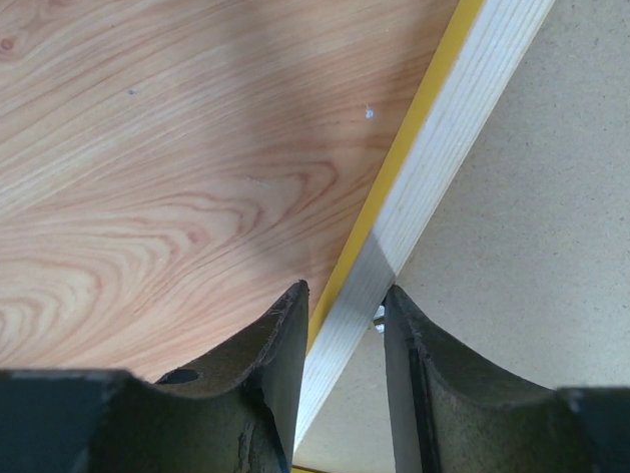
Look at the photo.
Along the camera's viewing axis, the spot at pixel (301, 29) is 11.6 centimetres out.
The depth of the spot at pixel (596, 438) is 3.0 centimetres.
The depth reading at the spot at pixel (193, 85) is 12.7 centimetres.
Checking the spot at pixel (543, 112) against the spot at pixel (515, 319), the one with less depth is the spot at pixel (543, 112).
